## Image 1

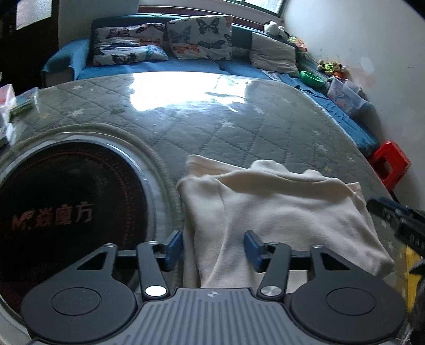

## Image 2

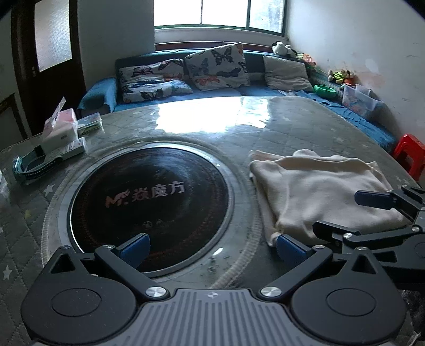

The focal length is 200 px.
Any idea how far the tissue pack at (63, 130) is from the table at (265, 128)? ~43.8cm
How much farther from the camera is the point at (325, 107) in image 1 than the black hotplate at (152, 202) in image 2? 116.0cm
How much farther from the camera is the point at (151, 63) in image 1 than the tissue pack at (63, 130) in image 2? 88.6cm
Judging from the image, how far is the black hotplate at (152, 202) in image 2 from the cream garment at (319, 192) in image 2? ~22.1cm
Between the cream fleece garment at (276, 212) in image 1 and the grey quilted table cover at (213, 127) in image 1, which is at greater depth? The grey quilted table cover
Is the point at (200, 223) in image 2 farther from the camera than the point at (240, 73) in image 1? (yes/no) No
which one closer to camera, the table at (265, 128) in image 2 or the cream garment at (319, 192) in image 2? The cream garment
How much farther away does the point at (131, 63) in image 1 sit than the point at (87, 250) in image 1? ~100.1cm
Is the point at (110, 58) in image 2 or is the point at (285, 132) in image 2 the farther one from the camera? The point at (110, 58) in image 2
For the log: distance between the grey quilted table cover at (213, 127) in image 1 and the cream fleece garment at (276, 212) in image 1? ~17.2cm
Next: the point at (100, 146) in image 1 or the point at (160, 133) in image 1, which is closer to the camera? The point at (100, 146) in image 1
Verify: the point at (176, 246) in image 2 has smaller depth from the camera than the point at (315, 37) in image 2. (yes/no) Yes
